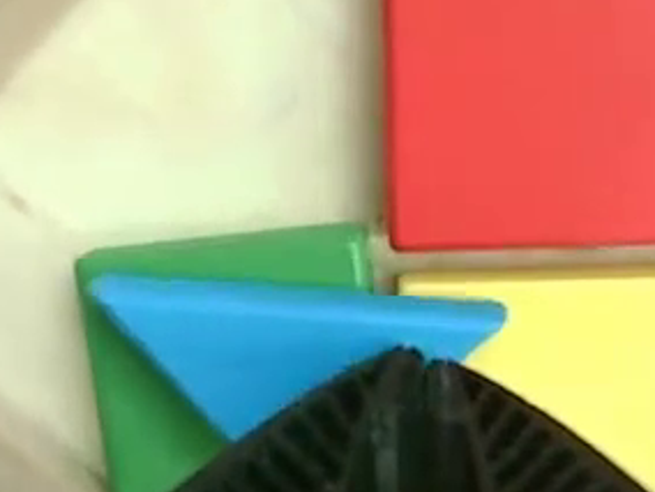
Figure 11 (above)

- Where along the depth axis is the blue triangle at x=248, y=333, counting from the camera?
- 12.4 cm
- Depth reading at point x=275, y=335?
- 12.3 cm
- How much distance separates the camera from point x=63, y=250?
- 13.9 cm
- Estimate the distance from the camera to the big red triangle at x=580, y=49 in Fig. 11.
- 11.9 cm
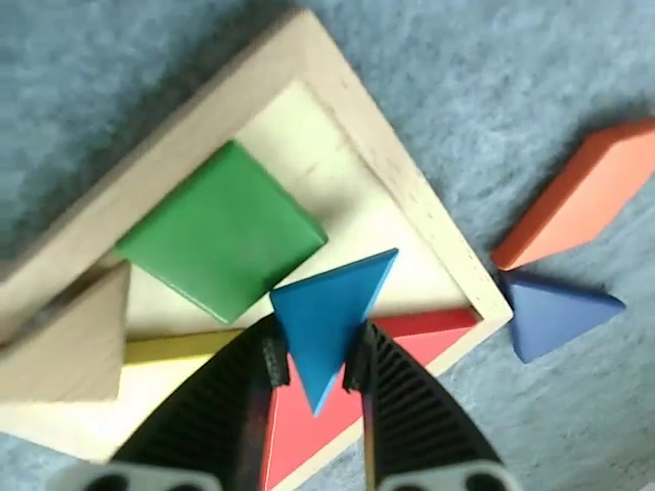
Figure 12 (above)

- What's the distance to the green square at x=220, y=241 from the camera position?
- 10.1 cm
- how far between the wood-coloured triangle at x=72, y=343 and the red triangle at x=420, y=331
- 9.3 cm
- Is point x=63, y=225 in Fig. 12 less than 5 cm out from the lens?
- No
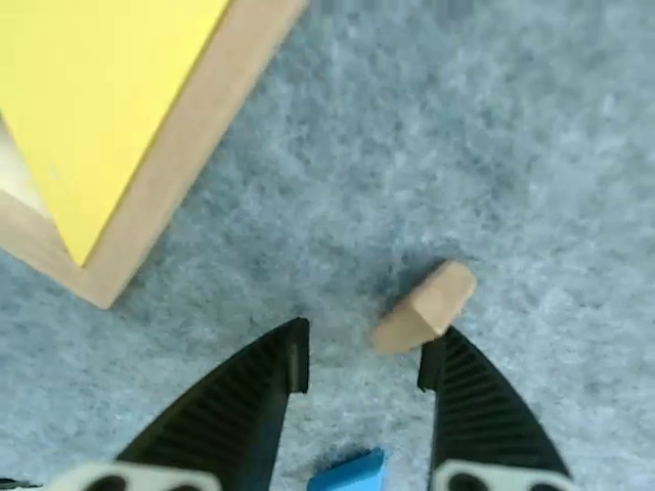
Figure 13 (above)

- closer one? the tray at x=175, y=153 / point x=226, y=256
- The tray at x=175, y=153
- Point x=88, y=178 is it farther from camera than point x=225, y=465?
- Yes
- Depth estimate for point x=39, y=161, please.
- 9.8 cm
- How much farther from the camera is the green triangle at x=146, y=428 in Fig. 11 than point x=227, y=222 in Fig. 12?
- 3.4 cm
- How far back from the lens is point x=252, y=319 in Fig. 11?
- 12.3 cm
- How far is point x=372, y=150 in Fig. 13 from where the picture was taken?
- 9.7 cm
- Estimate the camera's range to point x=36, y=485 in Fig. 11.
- 13.9 cm
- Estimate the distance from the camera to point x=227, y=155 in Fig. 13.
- 10.2 cm
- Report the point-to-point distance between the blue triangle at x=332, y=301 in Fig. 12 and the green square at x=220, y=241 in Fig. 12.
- 3.0 cm
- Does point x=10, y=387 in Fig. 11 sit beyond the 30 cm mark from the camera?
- No
